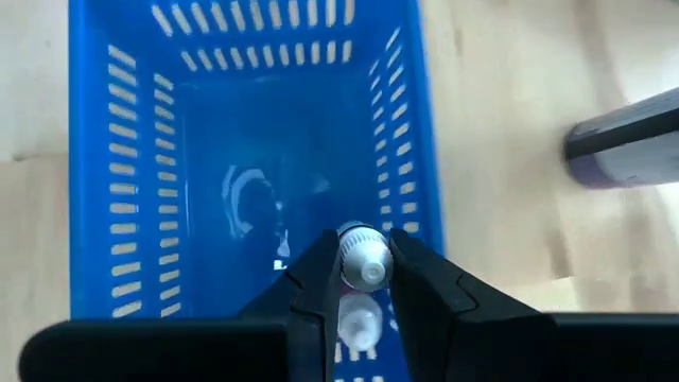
Looking through the camera, the small white-capped bottle at 361,265 is about 9.0 centimetres away.
As far as I can tell, pixel 578,81 is 17.1 centimetres from the camera.
Comparing how far pixel 332,310 and pixel 53,242 are from the camera, the farther is pixel 53,242.
Pixel 392,107 is at a depth of 13.8 centimetres.
The straight-line distance between the small white-capped bottle at 361,265 and pixel 392,107 is 7.3 centimetres.
Measured in 3D, the distance from pixel 578,81 to pixel 53,242 is 26.3 centimetres.
The direct distance between pixel 332,310 and pixel 152,23 works out to 11.9 centimetres.
Straight-line distance, pixel 145,29 to pixel 105,181: 5.8 centimetres.
